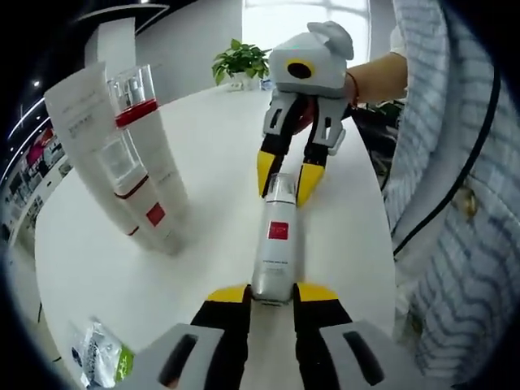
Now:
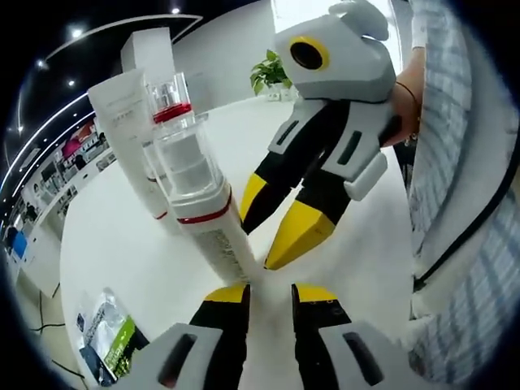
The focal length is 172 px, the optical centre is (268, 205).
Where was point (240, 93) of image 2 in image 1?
[201, 84]
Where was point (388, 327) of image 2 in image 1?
[379, 316]
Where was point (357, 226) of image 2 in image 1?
[336, 222]
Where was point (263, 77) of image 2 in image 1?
[226, 67]
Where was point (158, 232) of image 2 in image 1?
[131, 249]
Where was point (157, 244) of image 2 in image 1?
[132, 259]
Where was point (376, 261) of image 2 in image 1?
[358, 256]
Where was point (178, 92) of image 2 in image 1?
[143, 87]
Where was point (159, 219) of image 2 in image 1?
[131, 235]
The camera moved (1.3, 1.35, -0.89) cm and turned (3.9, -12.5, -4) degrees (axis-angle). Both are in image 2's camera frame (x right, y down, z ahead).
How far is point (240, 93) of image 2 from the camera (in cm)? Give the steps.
Same point in image 1: (201, 84)
Lens distortion: too large to triangulate
Depth by eye ≈ 234.5 cm
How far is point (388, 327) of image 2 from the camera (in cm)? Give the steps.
Same point in image 1: (379, 316)
Lens distortion: too large to triangulate
Depth by eye ≈ 7.5 cm
